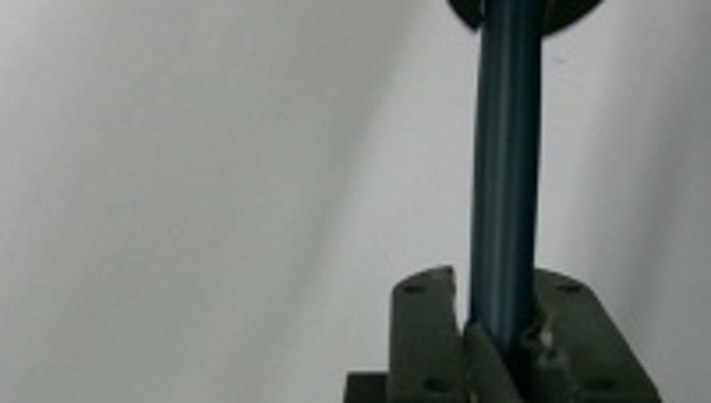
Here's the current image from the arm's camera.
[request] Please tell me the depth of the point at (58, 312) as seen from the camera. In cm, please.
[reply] 18.8
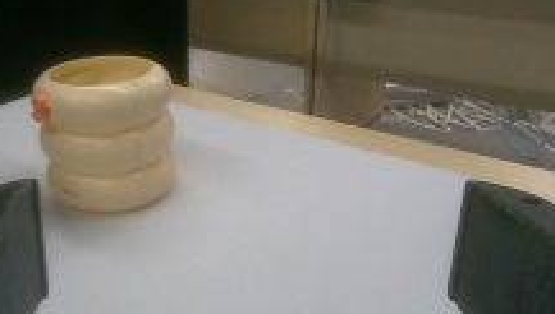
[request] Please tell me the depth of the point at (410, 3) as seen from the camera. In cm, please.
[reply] 168.3
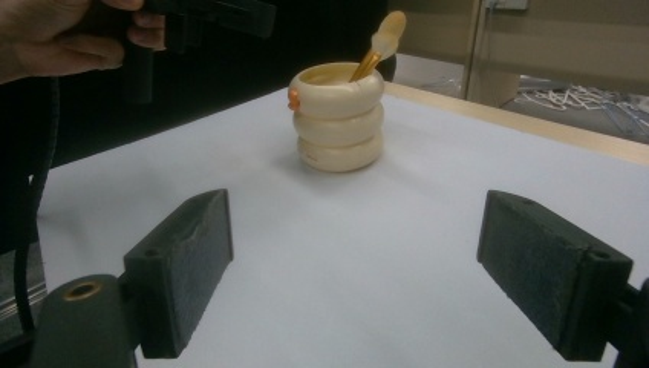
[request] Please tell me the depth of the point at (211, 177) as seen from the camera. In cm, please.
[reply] 39.0
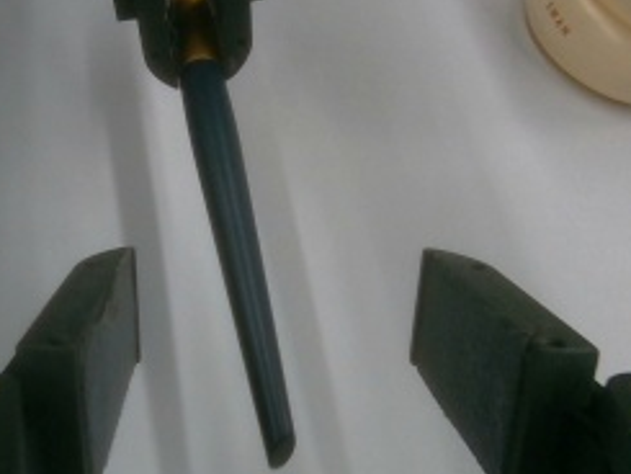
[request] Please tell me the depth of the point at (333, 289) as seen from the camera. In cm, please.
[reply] 19.9
